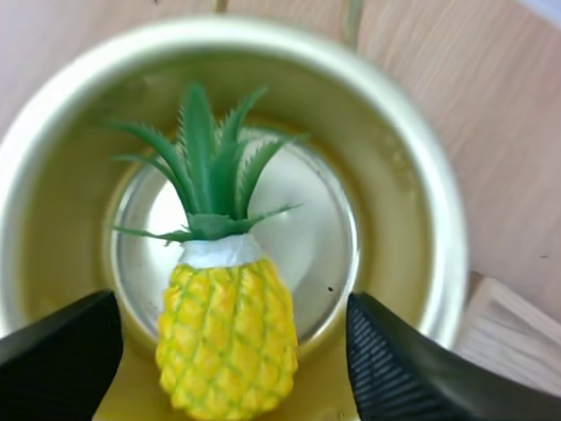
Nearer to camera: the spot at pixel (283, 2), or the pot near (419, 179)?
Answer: The pot near (419, 179)
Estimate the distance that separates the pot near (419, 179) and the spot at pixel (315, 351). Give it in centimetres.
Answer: 10.9 cm
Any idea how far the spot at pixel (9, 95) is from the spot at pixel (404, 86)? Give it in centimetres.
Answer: 24.8 cm
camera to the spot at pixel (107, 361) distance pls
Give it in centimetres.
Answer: 10.9 cm
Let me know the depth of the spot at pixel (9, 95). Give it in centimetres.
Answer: 24.8 cm
